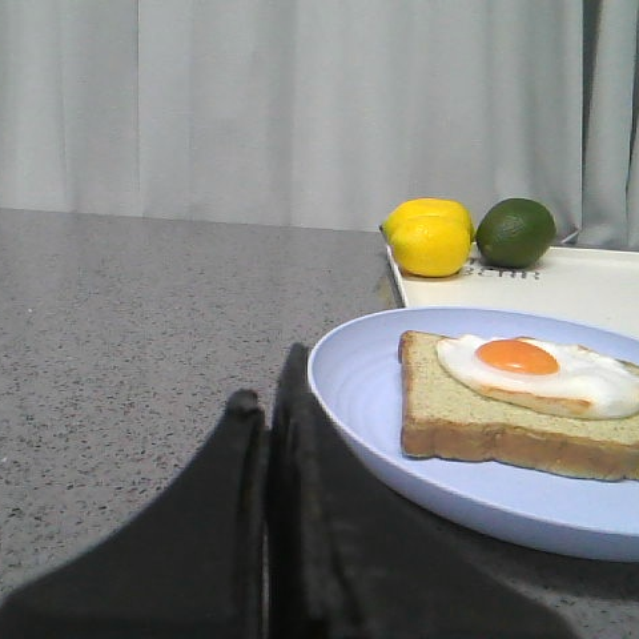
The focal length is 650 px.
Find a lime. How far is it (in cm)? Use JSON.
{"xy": [514, 236], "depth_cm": 61.3}
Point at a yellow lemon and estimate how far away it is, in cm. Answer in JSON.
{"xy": [431, 245], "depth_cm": 57.2}
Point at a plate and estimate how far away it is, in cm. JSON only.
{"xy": [577, 526], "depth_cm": 22.5}
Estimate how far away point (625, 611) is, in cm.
22.6
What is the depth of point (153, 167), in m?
0.775
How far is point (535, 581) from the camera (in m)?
0.238
